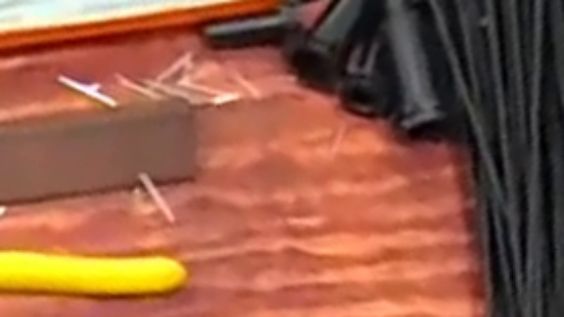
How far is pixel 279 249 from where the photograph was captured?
1.623ft

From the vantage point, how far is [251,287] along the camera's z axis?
488 millimetres

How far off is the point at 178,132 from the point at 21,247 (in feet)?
0.23

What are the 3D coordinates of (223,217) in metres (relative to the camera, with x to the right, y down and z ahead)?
(-0.021, 0.021, 0.499)

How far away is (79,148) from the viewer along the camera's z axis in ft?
1.65

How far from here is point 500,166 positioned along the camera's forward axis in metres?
0.49

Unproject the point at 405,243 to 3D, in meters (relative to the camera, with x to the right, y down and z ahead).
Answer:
(0.044, 0.030, 0.500)

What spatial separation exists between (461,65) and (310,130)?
0.06 meters

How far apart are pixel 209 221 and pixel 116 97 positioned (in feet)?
0.21

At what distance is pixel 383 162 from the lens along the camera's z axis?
0.52 meters

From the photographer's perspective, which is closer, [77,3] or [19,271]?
[19,271]

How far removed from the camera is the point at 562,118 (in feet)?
1.62

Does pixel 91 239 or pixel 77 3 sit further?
pixel 77 3

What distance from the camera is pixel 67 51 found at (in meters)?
0.53

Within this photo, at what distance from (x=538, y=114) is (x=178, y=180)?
0.13 meters

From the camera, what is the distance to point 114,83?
0.53m

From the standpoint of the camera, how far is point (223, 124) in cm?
51.7

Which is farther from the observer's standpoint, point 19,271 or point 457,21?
point 457,21

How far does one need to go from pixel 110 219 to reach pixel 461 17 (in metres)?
0.15

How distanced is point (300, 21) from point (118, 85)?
0.07 m

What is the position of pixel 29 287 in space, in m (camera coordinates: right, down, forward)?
(-0.087, 0.044, 0.474)
